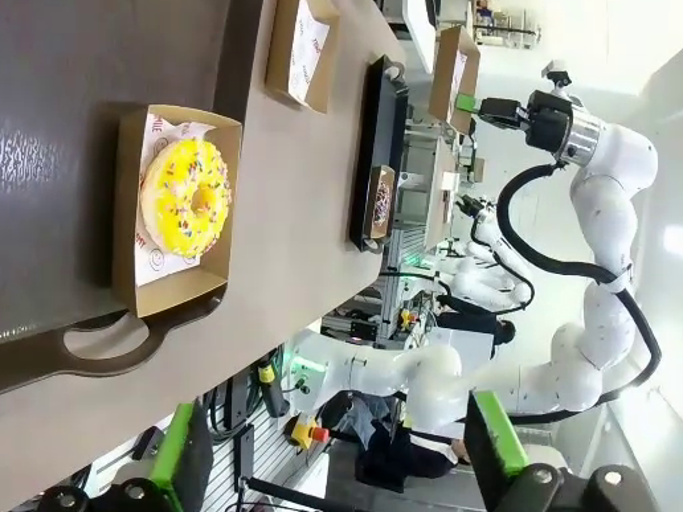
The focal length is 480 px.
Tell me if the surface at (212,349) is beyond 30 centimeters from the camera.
yes

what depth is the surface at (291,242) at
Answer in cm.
approx. 64.7 centimeters

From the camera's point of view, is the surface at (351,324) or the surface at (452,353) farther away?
the surface at (351,324)

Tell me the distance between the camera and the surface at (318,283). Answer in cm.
approx. 77.8 centimeters

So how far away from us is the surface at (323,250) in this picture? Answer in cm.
approx. 78.1 centimeters

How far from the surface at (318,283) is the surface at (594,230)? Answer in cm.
approx. 44.7 centimeters

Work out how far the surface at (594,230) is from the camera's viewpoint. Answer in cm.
approx. 65.9 centimeters

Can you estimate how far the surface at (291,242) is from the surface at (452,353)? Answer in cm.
approx. 59.1 centimeters

